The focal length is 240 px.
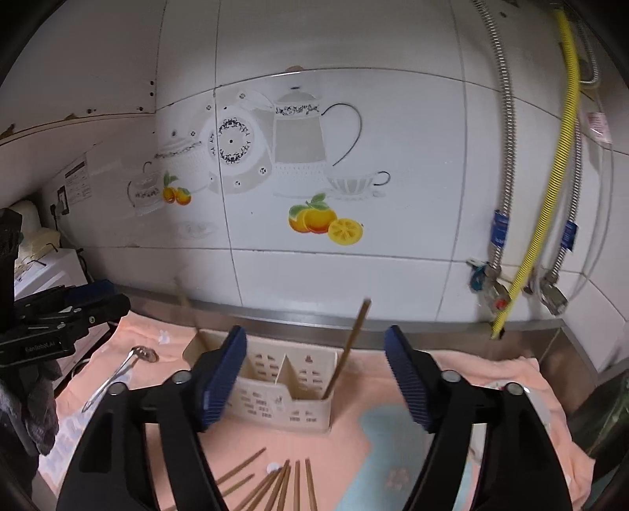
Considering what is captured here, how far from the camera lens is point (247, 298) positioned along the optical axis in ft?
1.33

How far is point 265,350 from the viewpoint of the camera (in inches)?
12.04

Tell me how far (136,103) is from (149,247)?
27.9 cm

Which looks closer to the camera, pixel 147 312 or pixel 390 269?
pixel 390 269

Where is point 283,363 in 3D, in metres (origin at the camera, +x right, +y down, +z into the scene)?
(-0.040, 0.125, 0.297)

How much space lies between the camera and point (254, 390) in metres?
0.25

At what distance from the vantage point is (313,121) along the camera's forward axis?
258mm

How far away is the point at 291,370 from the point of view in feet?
1.02

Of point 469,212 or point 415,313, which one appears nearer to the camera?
point 469,212

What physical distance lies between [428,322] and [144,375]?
549mm

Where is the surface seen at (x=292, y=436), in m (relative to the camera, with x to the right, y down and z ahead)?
(-0.032, 0.256, 0.301)

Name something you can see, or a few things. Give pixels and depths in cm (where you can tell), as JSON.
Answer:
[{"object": "metal spoon", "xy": [122, 370], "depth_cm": 36.2}, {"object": "tiled wall", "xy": [315, 157], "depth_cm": 27.9}, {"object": "cream slotted utensil holder", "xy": [287, 387]}]

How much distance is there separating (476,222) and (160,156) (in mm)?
490

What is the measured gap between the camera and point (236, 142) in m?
0.28

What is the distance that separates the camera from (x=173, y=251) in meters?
0.39

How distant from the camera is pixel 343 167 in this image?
0.28 metres

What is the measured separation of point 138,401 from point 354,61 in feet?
1.15

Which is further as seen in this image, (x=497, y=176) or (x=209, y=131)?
(x=209, y=131)
